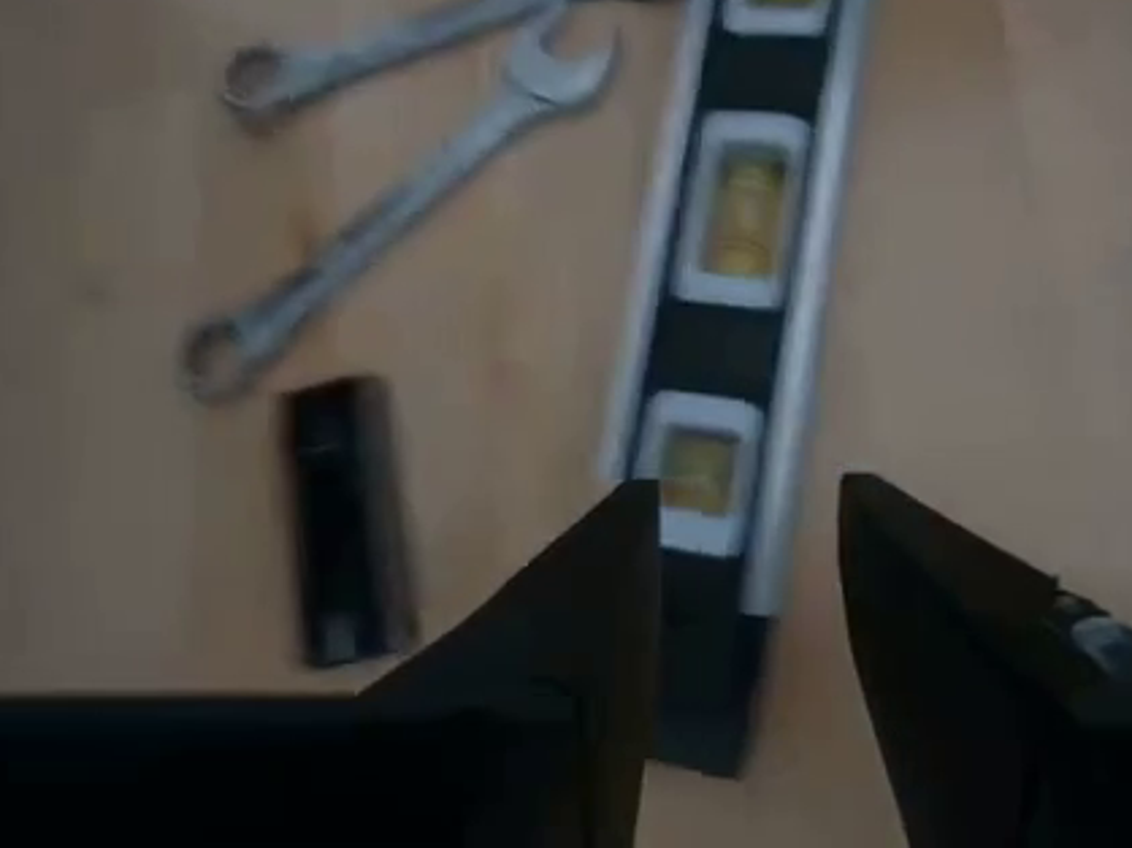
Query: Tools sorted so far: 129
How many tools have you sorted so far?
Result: 129 tools
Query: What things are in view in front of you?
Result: There are metal wrenches, a spirit level and a small black object on a wooden surface, with dark gripper jaws in front.
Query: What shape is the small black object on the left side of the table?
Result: A rectangular block
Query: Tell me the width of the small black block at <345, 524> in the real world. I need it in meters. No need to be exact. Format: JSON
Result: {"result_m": 0.03}
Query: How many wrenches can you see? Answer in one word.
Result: Two
